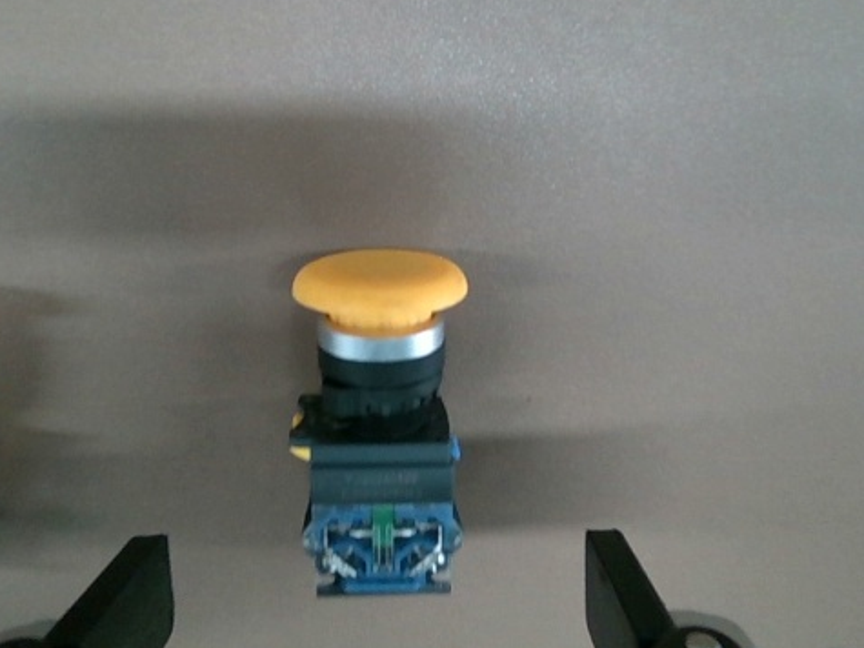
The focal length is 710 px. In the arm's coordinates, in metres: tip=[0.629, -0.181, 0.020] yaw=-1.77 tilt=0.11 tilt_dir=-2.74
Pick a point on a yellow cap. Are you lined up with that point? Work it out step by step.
Yellow cap: at (370, 290)
Spot straight below the gripper: (377, 537)
Error right in the image: about 0.000 m
Error up in the image: about 0.060 m
Image right, in the arm's axes = (cos(yaw), sin(yaw)) = (cos(-1.77), sin(-1.77)) = (-0.198, -0.980)
Image up, in the arm's axes = (-sin(yaw), cos(yaw)) = (0.980, -0.198)
Move = error right * image right + error up * image up = 0.000 * (-0.198, -0.980) + 0.060 * (0.980, -0.198) = (0.059, -0.012) m
Goal = tip + move = (0.629, -0.181) + (0.059, -0.012) = (0.688, -0.193) m
Distance to move = sqrt(0.059^2 + (-0.012)^2) = 0.060 m
Lined up (within 0.02 m)? 0.060 >= 0.02, so no
